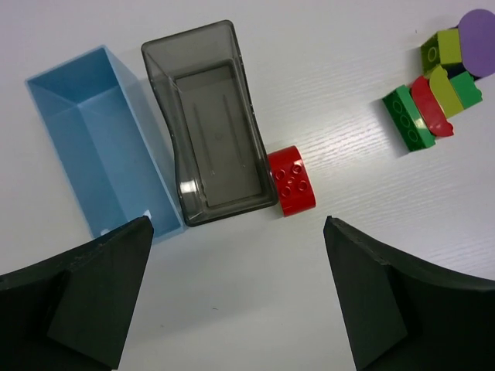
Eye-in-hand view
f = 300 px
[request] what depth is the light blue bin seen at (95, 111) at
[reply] 31.3 cm
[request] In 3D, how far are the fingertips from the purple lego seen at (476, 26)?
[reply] 30.1 cm
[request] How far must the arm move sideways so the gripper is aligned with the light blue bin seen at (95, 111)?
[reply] left: 15.3 cm
